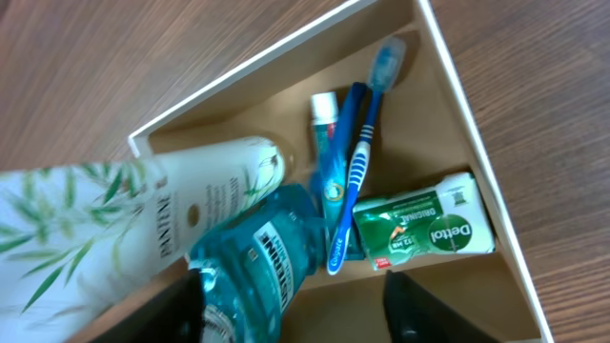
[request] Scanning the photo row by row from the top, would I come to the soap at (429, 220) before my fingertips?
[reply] yes
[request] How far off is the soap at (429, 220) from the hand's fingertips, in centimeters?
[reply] ~14.5 centimeters
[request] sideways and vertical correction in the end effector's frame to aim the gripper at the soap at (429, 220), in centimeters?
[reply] 8.6 centimeters right; 4.7 centimeters down
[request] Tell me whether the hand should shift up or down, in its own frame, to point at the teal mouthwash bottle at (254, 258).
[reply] down
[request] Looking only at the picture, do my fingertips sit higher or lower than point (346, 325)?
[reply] higher
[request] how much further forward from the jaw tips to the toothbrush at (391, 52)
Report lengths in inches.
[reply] ~6.5 inches
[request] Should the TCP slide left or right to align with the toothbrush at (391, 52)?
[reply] right
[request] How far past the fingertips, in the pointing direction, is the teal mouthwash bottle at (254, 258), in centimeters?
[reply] ~6.8 centimeters
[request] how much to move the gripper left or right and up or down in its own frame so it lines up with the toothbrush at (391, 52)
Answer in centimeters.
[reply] 6.3 centimeters right; 5.6 centimeters up
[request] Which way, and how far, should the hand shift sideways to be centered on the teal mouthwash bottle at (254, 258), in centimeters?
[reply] 2.7 centimeters left
